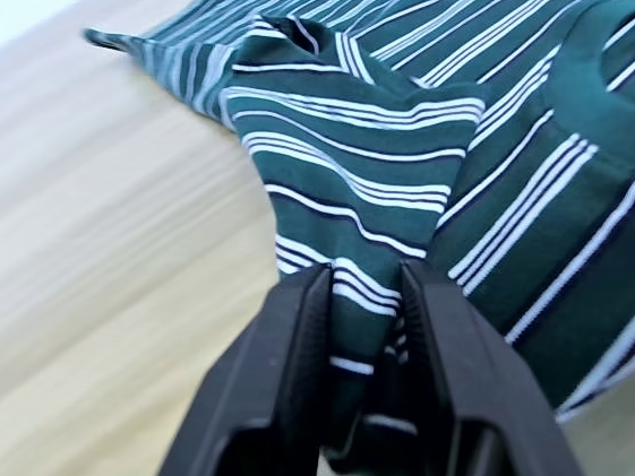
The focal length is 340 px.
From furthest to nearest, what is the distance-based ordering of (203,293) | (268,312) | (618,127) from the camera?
(203,293)
(618,127)
(268,312)

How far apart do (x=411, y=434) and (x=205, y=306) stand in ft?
0.28

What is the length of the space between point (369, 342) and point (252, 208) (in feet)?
0.30

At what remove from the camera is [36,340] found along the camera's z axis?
0.459 feet

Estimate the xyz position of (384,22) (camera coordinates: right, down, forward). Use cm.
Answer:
(3.3, -10.6, 17.3)

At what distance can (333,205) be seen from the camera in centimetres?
10.5

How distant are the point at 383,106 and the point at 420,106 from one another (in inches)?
0.55

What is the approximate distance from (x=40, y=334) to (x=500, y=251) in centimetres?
17.0

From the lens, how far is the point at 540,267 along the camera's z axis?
77 millimetres

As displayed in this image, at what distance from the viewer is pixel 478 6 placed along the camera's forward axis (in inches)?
6.35

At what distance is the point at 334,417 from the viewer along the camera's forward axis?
2.84 inches

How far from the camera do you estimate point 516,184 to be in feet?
0.29

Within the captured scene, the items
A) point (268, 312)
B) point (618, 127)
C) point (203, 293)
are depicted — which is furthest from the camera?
point (203, 293)

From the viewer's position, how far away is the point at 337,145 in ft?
0.40

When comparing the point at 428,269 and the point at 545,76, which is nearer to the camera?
the point at 428,269

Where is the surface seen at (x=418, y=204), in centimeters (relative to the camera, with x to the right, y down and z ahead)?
(3.0, -1.0, 9.9)

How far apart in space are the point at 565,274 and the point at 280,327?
0.213ft

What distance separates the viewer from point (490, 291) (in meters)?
0.08

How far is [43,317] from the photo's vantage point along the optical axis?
0.15 metres

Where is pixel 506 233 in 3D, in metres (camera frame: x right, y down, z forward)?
(0.048, -0.001, 0.084)

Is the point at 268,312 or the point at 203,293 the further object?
the point at 203,293

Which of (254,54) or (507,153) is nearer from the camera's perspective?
(507,153)

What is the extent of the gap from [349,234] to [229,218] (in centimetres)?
7.2
